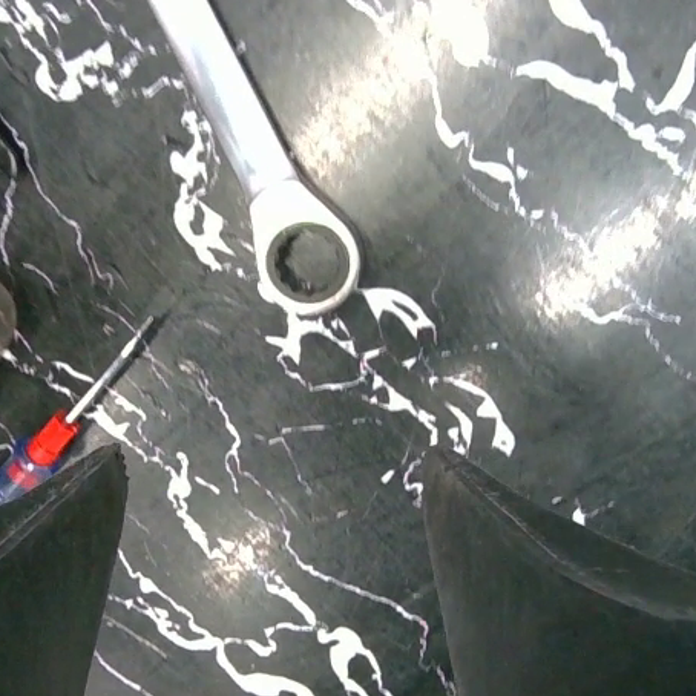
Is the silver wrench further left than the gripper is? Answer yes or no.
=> no
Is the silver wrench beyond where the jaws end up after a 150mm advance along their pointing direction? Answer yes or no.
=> no
